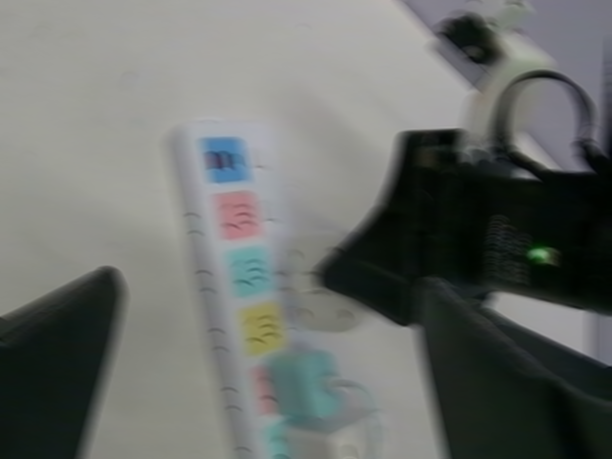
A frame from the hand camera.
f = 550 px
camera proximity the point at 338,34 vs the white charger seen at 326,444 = white charger seen at 326,444
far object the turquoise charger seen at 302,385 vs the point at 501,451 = turquoise charger seen at 302,385
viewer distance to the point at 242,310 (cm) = 39
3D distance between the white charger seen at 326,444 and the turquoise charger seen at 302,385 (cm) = 4
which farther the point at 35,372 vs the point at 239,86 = point at 239,86
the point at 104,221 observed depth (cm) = 36
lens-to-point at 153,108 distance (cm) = 41
